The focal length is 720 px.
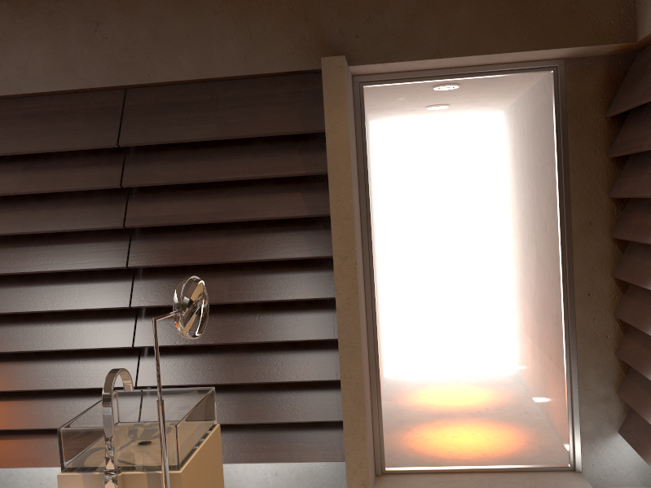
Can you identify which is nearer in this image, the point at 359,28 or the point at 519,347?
the point at 359,28

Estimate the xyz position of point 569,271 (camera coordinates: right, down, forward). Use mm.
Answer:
(1172, 133, 3490)

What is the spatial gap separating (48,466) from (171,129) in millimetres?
1728

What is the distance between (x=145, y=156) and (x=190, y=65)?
1.56 ft

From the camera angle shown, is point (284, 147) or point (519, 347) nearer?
point (284, 147)

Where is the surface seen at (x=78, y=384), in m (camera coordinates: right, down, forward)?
(-1.18, 0.67, 3.44)

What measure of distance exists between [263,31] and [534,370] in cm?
208

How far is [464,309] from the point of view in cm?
358

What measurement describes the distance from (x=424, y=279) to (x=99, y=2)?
2.05 m

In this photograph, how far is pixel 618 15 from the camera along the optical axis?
3159 millimetres

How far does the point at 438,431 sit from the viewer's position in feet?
11.9

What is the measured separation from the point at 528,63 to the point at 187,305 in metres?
2.22

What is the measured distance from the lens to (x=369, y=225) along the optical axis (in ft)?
11.8

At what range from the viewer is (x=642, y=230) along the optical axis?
3050mm

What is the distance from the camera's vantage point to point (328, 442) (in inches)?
132

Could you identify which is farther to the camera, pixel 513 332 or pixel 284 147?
pixel 513 332

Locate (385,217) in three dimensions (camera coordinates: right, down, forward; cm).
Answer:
(30, -13, 359)

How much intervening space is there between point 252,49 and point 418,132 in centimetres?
89

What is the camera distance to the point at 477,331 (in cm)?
358

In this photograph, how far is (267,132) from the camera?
327cm

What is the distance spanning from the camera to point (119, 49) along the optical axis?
339 cm
